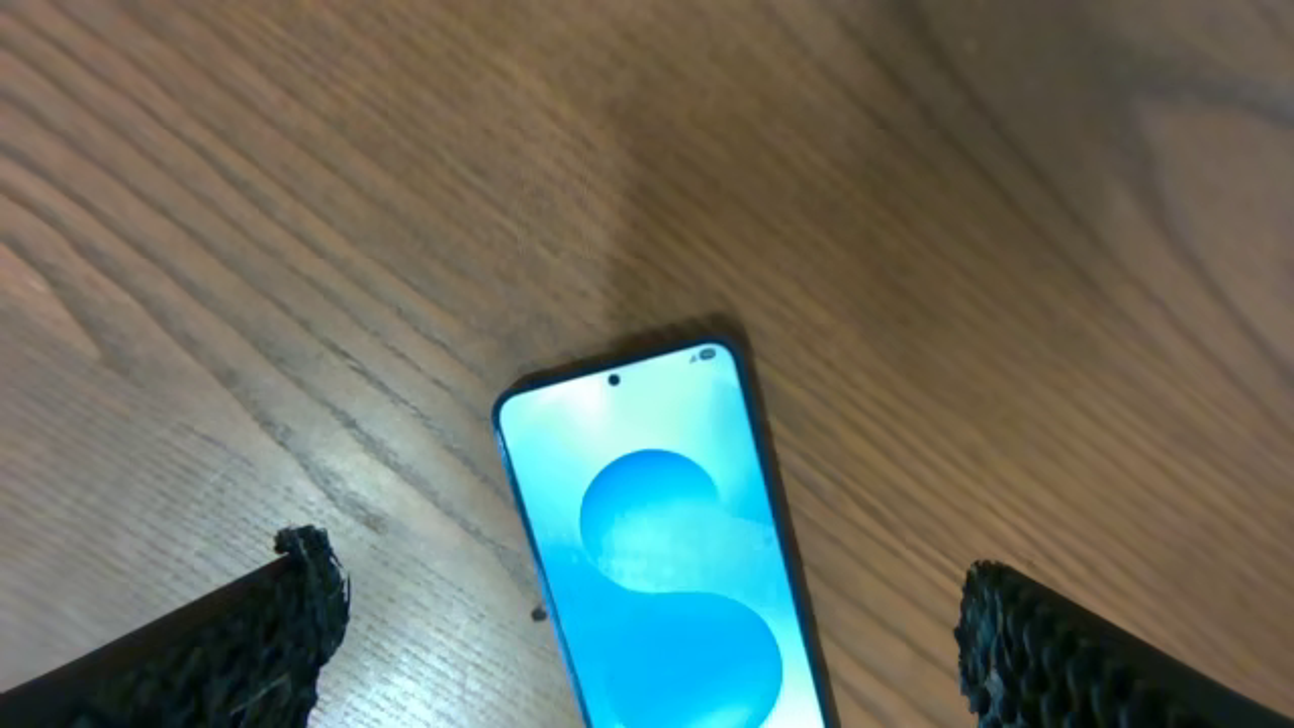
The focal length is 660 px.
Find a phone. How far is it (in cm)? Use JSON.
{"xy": [639, 464], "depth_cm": 19.9}
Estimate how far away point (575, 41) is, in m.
0.190
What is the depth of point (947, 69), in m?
0.200
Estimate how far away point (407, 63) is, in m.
0.187
